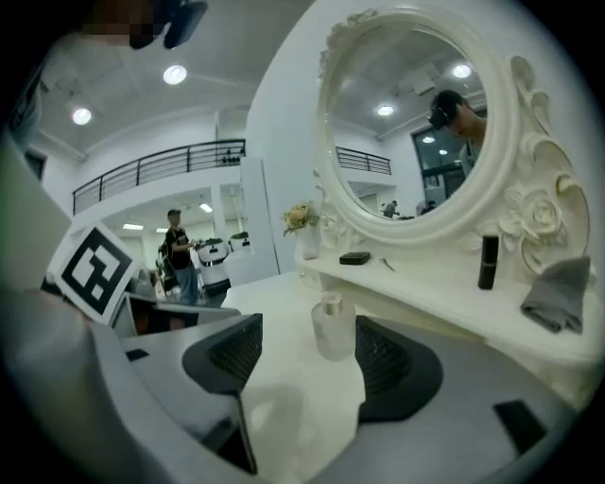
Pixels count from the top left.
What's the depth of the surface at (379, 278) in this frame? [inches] about 9.6 inches
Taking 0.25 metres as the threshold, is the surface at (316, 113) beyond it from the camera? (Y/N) Y
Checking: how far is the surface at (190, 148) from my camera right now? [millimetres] about 2789 millimetres
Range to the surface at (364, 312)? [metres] about 0.286 metres
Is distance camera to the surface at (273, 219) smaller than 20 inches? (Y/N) N
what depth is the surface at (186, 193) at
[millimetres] about 2914 millimetres
